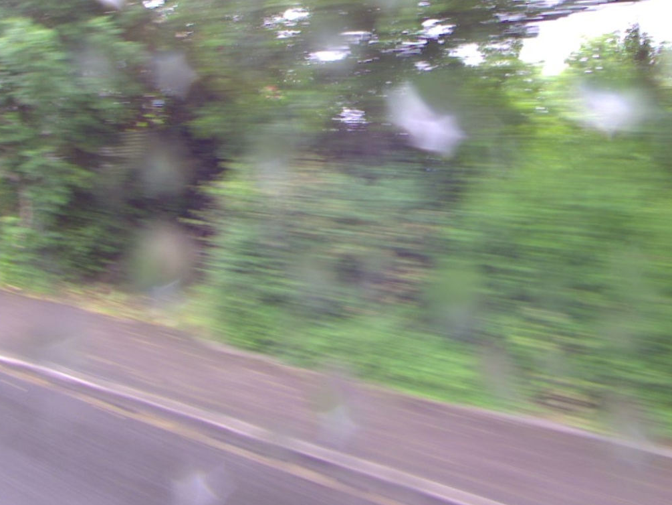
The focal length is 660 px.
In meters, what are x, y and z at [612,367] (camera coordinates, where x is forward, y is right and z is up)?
(5.54, 2.40, -0.96)

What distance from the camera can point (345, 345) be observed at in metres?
6.93

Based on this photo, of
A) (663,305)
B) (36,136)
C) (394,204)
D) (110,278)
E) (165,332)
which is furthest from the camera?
(110,278)

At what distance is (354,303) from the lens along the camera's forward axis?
22.7 ft

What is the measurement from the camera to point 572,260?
18.4ft

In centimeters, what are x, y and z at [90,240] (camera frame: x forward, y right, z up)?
(1192, -427, 19)

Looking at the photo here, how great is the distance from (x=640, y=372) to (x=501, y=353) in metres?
1.43

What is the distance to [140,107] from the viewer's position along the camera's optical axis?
46.3 feet

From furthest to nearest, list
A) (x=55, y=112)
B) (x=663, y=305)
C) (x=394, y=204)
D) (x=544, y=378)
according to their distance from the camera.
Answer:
(x=55, y=112)
(x=394, y=204)
(x=544, y=378)
(x=663, y=305)

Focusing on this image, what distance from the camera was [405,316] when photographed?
21.7 feet

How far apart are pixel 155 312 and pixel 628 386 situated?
21.1 ft

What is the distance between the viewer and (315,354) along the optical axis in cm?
692

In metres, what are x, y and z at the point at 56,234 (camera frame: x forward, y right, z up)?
(11.56, -4.71, 0.30)

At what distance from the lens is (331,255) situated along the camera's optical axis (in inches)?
273

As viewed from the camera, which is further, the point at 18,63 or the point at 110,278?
the point at 110,278

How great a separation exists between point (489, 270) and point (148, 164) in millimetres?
10433

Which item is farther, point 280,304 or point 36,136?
point 36,136

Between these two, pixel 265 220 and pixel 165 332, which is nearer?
pixel 265 220

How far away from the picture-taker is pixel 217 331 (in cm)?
768

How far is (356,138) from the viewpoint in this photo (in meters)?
9.26

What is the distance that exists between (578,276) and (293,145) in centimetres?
445

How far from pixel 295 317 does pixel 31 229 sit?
272 inches

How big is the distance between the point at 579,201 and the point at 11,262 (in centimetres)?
935
